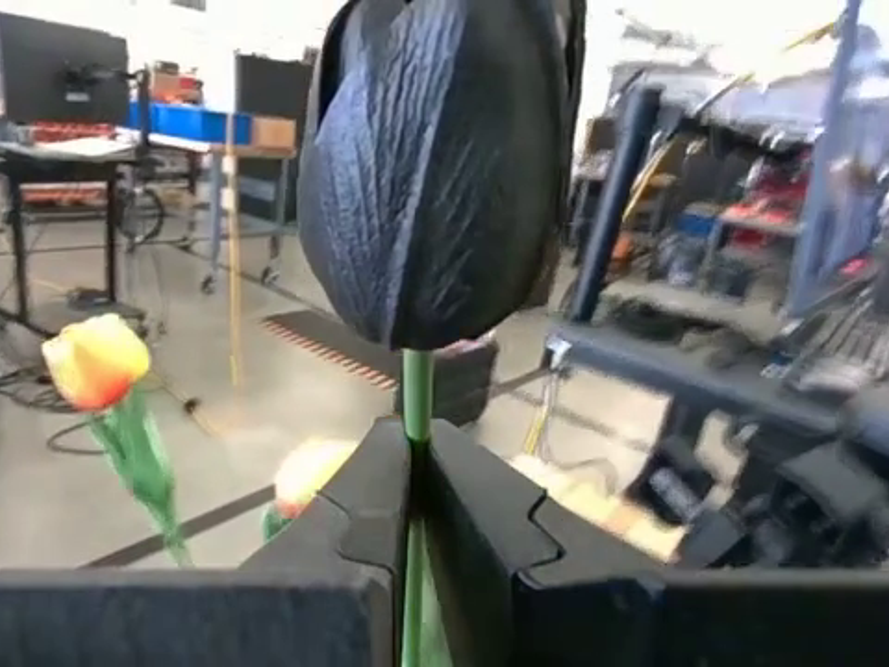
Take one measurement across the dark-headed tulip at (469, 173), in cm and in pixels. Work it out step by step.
True size ≈ 3.5 cm
Opposite edges: (300, 159), (566, 181)
Apparent size = √((566 - 300)² + (181 - 159)²) = 267 px
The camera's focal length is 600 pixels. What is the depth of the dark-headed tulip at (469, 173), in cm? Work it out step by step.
Distance from the camera = focal length · true size / apparent size = 600 · 3.5 / 267 = 7.9 cm
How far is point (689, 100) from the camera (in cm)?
94.3
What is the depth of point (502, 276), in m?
0.078
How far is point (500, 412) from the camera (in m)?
3.010
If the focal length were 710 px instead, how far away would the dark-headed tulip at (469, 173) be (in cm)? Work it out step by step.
Distance from the camera = focal length · true size / apparent size = 710 · 3.5 / 267 = 9.3 cm
